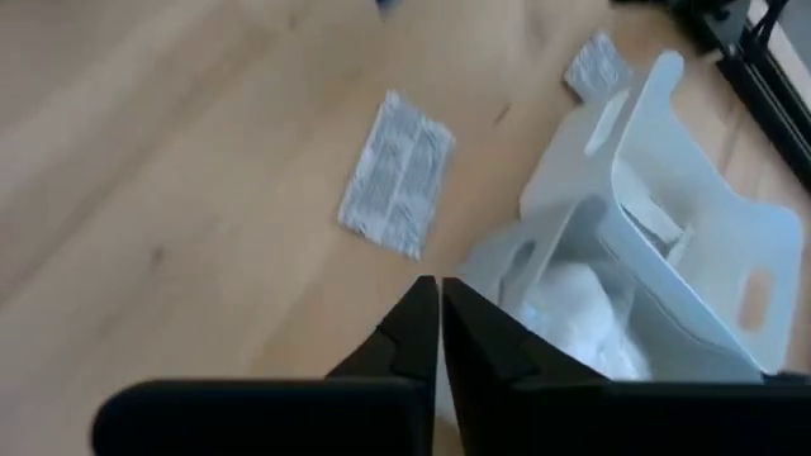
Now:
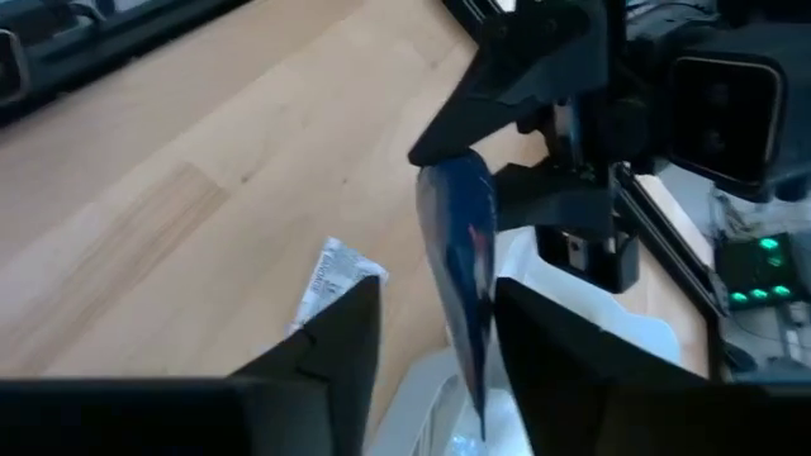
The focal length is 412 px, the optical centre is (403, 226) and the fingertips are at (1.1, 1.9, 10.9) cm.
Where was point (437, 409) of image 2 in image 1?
[506, 282]
